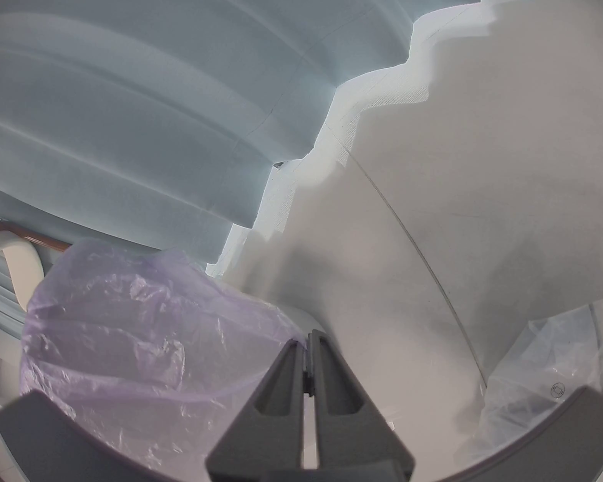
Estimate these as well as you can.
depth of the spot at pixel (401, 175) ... 20.2 centimetres.
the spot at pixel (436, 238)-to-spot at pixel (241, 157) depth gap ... 19.9 centimetres.
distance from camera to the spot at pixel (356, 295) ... 20.6 centimetres.
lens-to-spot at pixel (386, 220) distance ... 20.3 centimetres.
